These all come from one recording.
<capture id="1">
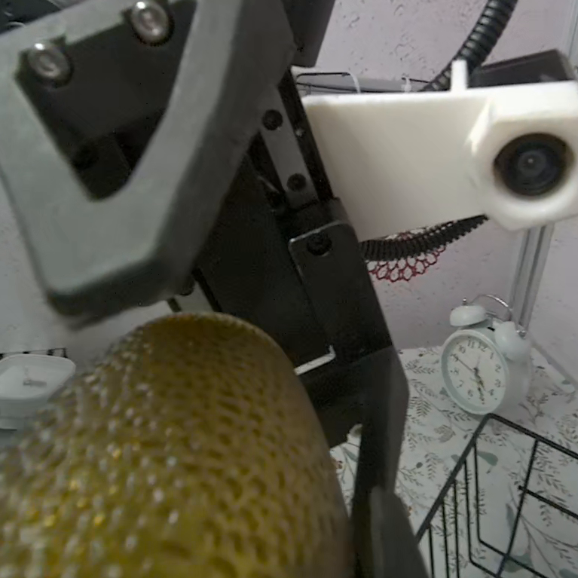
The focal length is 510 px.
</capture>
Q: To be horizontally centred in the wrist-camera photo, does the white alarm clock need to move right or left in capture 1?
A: left
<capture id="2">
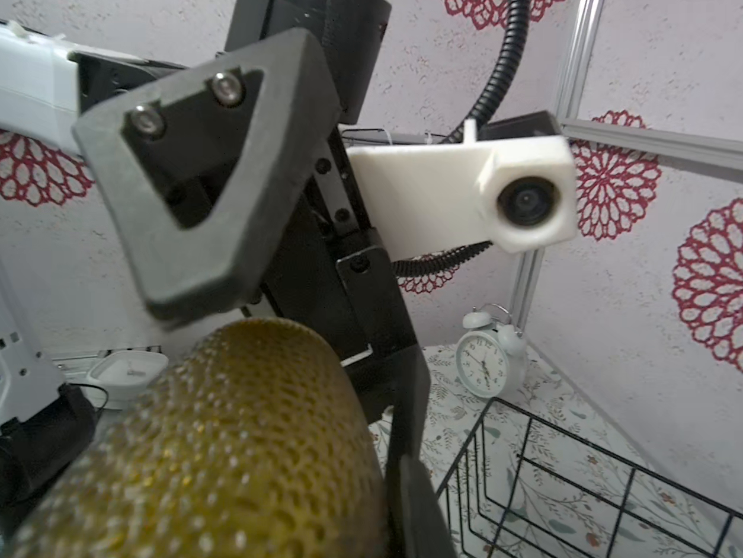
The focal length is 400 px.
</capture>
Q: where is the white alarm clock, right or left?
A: right
